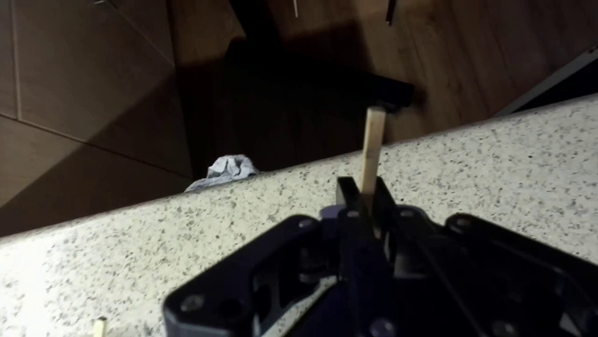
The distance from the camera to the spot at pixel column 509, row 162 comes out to 0.3 m.
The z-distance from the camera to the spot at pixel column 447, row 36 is 1.2 m.
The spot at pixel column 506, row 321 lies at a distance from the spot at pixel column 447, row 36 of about 1.4 m.
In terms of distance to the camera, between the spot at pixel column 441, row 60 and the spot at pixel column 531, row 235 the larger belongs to the spot at pixel column 441, row 60.
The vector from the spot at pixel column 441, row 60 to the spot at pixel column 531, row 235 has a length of 1.1 m.
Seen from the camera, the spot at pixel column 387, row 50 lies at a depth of 1.2 m.
